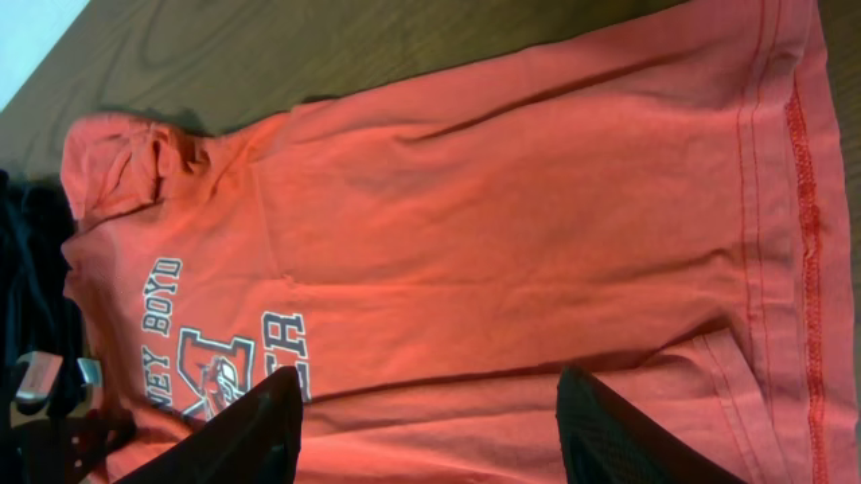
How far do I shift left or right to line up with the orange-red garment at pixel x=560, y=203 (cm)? 7.9 cm right.
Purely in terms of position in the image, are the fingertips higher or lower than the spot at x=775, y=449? In the image, the fingertips appear higher than the spot at x=775, y=449.
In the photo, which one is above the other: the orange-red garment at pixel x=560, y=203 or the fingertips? The orange-red garment at pixel x=560, y=203 appears above the fingertips in the photo.
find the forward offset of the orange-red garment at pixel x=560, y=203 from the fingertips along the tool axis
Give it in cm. I'd say 17.7 cm.
